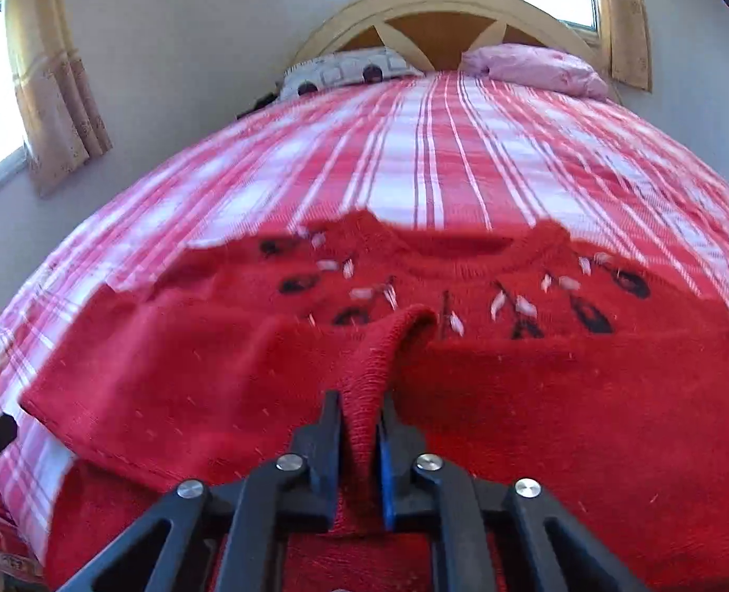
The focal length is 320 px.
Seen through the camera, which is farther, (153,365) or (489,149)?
(489,149)

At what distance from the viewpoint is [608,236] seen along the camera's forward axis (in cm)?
20.4

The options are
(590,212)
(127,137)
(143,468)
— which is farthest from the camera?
(127,137)

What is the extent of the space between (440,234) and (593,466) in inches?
6.73

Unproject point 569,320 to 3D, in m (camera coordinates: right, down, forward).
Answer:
(0.104, 0.011, 0.140)

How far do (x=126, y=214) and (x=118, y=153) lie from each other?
1.158 m

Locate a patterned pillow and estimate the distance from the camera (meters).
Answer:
(346, 72), 1.087 meters

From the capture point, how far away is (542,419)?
0.351ft

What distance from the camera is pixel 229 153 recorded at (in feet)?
1.820

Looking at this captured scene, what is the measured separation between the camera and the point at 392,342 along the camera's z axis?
115mm

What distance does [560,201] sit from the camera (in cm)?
25.6

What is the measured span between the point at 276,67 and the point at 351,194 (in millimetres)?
1800

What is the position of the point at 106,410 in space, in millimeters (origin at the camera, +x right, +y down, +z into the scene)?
(-136, 58, 122)

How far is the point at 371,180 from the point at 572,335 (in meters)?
0.257

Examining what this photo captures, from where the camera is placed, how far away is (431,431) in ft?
0.375

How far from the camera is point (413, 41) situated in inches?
49.52

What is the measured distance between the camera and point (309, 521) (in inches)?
2.34

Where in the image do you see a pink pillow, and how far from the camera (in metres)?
[535, 67], 0.862 metres

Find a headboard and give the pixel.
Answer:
(456,11)

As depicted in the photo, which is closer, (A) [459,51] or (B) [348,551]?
(B) [348,551]
